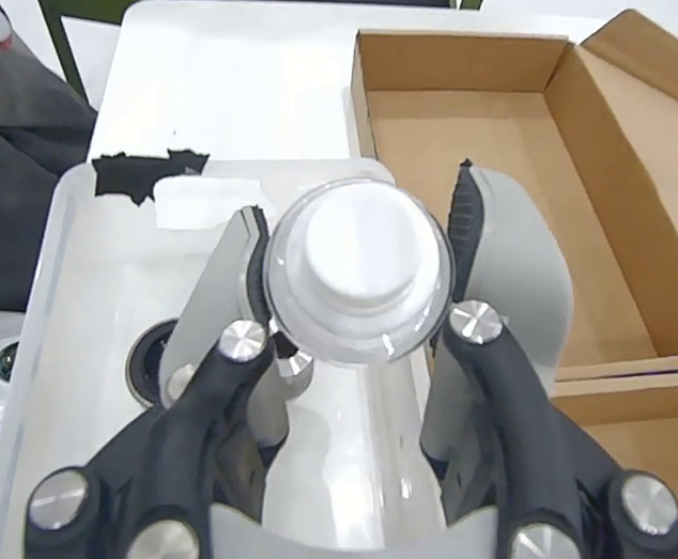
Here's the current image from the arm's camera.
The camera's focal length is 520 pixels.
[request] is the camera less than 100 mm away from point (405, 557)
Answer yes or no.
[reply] Yes.
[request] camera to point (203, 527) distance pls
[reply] It's roughly 67 mm from the lens.
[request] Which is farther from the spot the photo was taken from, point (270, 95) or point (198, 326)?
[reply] The more distant is point (270, 95).
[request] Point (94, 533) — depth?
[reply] Somewhere near 74 mm.
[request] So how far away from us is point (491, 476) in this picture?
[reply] Approximately 75 mm.
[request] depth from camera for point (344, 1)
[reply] I'd estimate 861 mm.
